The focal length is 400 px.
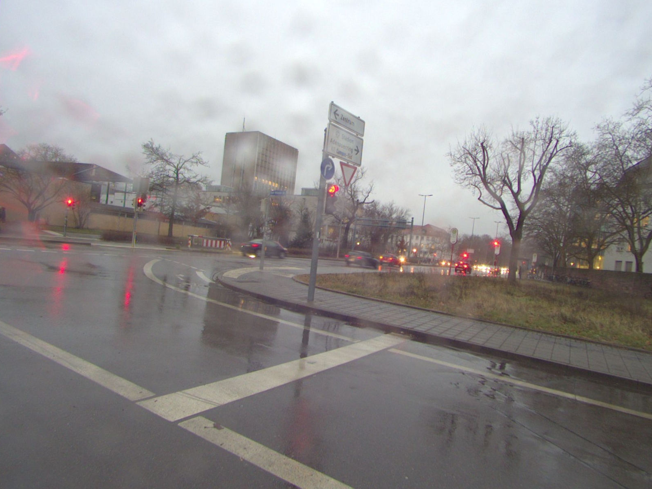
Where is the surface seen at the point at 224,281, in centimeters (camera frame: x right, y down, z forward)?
(-338, 120, 1345)

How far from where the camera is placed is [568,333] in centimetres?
971

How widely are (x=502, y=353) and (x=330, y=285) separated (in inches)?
295

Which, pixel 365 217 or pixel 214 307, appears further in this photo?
pixel 365 217

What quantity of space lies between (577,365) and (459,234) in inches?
956

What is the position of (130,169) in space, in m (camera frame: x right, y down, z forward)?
(-24.48, -8.97, 50.73)

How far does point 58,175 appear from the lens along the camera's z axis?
41.0m

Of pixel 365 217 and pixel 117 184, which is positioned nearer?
pixel 365 217

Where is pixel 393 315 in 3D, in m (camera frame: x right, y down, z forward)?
(1.72, 1.72, 10.12)

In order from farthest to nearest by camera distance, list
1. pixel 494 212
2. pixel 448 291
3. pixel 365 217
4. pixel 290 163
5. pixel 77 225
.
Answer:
pixel 365 217
pixel 77 225
pixel 494 212
pixel 448 291
pixel 290 163

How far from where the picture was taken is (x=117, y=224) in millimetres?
57659

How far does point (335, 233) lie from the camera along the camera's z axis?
68.1m

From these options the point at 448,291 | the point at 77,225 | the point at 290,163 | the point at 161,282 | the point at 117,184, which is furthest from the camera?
the point at 117,184

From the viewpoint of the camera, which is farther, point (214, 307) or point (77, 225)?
point (77, 225)

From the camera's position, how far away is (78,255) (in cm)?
1575

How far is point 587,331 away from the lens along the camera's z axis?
10263 millimetres

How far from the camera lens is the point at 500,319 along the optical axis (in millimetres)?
10581

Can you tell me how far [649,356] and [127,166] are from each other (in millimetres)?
53826

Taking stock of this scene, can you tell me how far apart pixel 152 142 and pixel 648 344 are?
52.8m

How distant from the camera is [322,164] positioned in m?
11.0

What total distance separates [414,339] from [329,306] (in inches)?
106

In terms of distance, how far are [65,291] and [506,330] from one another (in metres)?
9.99

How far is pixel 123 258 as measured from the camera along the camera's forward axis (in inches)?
654
